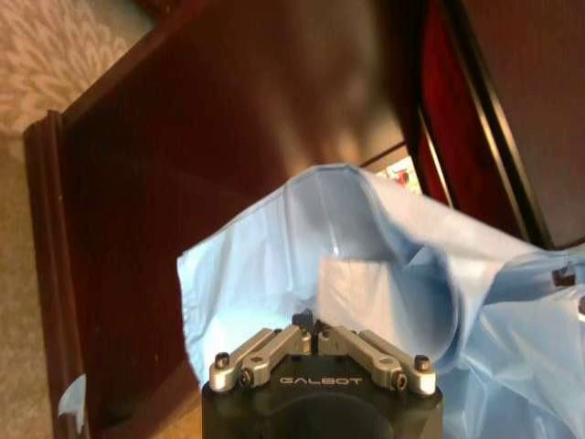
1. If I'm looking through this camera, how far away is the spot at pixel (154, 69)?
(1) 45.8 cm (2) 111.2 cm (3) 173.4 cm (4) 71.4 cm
1
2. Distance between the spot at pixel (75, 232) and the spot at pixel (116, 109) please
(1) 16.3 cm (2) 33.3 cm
1
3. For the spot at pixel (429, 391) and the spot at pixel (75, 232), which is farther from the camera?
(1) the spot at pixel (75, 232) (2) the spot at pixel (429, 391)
1
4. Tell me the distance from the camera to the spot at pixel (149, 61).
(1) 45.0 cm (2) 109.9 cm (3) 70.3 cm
1
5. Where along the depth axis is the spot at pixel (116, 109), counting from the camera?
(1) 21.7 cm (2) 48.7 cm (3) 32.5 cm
2
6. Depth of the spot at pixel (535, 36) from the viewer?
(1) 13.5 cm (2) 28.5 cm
2
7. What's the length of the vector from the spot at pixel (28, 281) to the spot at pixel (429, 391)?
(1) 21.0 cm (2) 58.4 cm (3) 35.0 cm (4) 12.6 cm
2
